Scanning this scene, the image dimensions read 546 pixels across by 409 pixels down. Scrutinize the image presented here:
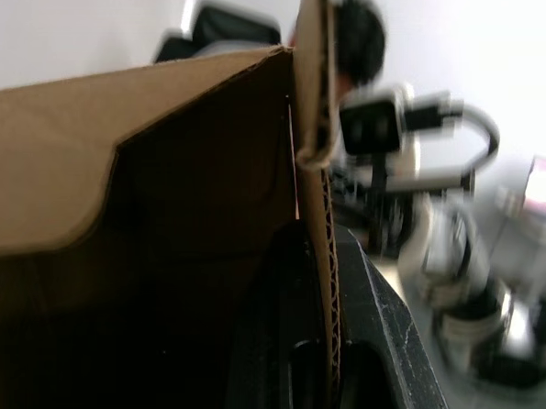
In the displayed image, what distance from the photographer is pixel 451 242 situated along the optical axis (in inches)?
10.86

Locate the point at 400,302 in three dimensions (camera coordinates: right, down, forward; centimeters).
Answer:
(2.5, 1.9, 6.9)

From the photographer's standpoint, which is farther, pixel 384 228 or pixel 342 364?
pixel 384 228

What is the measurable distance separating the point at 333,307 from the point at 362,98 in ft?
0.627

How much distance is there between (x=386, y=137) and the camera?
0.724ft

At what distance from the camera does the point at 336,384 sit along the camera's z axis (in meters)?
0.061

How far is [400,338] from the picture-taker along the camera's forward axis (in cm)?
6.2

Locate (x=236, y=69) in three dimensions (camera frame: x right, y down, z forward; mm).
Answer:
(-6, -24, 63)

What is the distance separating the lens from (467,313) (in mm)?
300

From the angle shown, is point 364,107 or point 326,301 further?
point 364,107

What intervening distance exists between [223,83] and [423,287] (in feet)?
0.925

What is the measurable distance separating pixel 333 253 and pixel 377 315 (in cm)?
1.3

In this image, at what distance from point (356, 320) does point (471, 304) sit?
28.6 centimetres

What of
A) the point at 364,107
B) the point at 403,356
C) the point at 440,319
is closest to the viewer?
the point at 403,356

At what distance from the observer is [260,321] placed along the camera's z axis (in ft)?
0.209

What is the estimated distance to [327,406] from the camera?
6.3cm

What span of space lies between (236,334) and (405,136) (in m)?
0.194

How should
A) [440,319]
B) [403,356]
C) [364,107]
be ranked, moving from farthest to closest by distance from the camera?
[440,319] > [364,107] > [403,356]

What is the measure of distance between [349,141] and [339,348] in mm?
187

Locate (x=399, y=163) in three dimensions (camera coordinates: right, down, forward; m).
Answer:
(0.079, -0.025, 0.223)

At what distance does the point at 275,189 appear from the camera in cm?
12.5

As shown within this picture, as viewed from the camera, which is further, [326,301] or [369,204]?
[369,204]

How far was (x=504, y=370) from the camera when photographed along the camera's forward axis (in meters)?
0.312
